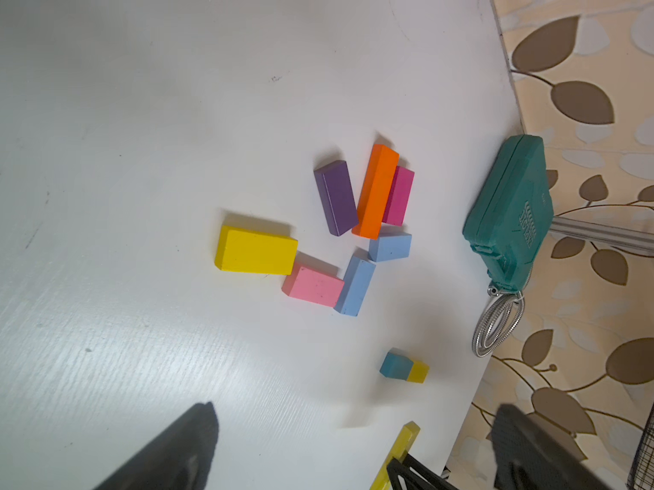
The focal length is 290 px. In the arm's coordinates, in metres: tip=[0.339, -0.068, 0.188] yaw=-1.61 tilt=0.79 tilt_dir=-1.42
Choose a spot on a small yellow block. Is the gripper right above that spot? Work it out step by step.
Small yellow block: at (251, 252)
Spot straight below the gripper: (192, 271)
Offset right in the picture ~ 0.038 m
Offset up in the picture ~ 0.008 m
Picture right, in the arm's axes = (cos(yaw), sin(yaw)) = (cos(-1.61), sin(-1.61)) = (-0.039, -0.999)
Picture up, in the arm's axes = (-sin(yaw), cos(yaw)) = (0.999, -0.039)
Move = offset right * picture right + offset up * picture up = 0.038 * (-0.039, -0.999) + 0.008 * (0.999, -0.039) = (0.007, -0.038) m
Target = tip + move = (0.339, -0.068) + (0.007, -0.038) = (0.346, -0.106) m
Length of the move = sqrt(0.007**2 + (-0.038)**2) = 0.039 m
Lined up (within 0.02 m)? 0.039 >= 0.02, so no
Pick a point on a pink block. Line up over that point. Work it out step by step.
Pink block: at (403, 179)
Spot straight below the gripper: (192, 271)
Offset right in the picture ~ 0.214 m
Offset up in the picture ~ 0.048 m
Picture right, in the arm's axes = (cos(yaw), sin(yaw)) = (cos(-1.61), sin(-1.61)) = (-0.039, -0.999)
Picture up, in the arm's axes = (-sin(yaw), cos(yaw)) = (0.999, -0.039)
Move = offset right * picture right + offset up * picture up = 0.214 * (-0.039, -0.999) + 0.048 * (0.999, -0.039) = (0.040, -0.216) m
Target = tip + move = (0.339, -0.068) + (0.040, -0.216) = (0.379, -0.284) m
Length of the move = sqrt(0.040**2 + (-0.216)**2) = 0.220 m
Lined up before moving (within 0.02 m)? 0.220 >= 0.02, so no
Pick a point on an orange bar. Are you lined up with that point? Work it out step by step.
Orange bar: at (383, 163)
Spot straight below the gripper: (192, 271)
Offset right in the picture ~ 0.181 m
Offset up in the picture ~ 0.065 m
Picture right, in the arm's axes = (cos(yaw), sin(yaw)) = (cos(-1.61), sin(-1.61)) = (-0.039, -0.999)
Picture up, in the arm's axes = (-sin(yaw), cos(yaw)) = (0.999, -0.039)
Move = offset right * picture right + offset up * picture up = 0.181 * (-0.039, -0.999) + 0.065 * (0.999, -0.039) = (0.058, -0.183) m
Target = tip + move = (0.339, -0.068) + (0.058, -0.183) = (0.397, -0.251) m
Length of the move = sqrt(0.058**2 + (-0.183)**2) = 0.192 m
Lined up (within 0.02 m)? 0.192 >= 0.02, so no
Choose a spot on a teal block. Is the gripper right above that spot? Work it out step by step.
Teal block: at (397, 367)
Spot straight below the gripper: (192, 271)
Offset right in the picture ~ 0.232 m
Offset up in the picture ~ -0.201 m
Picture right, in the arm's axes = (cos(yaw), sin(yaw)) = (cos(-1.61), sin(-1.61)) = (-0.039, -0.999)
Picture up, in the arm's axes = (-sin(yaw), cos(yaw)) = (0.999, -0.039)
Move = offset right * picture right + offset up * picture up = 0.232 * (-0.039, -0.999) + (-0.201) * (0.999, -0.039) = (-0.210, -0.224) m
Target = tip + move = (0.339, -0.068) + (-0.210, -0.224) = (0.129, -0.292) m
Length of the move = sqrt((-0.210)**2 + (-0.224)**2) = 0.307 m
Lined up (within 0.02 m)? 0.307 >= 0.02, so no
